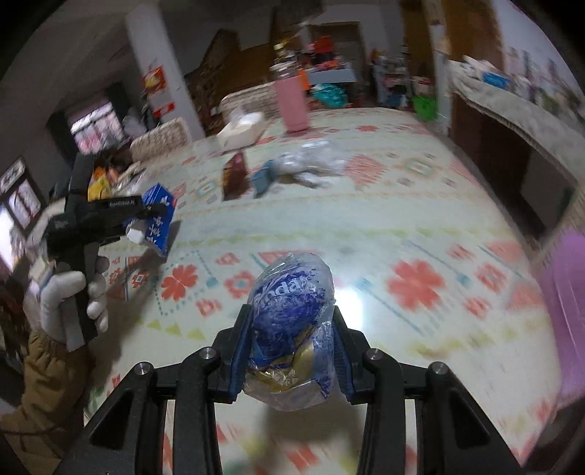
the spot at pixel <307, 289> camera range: 4.1 in
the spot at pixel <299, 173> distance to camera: 12.8 in
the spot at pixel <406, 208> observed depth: 9.3 in
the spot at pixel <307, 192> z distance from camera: 11.8 in
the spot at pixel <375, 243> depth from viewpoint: 8.4 in
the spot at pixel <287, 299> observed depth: 4.0 in
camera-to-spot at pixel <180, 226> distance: 12.8 in
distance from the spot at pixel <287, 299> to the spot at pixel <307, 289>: 0.4 in
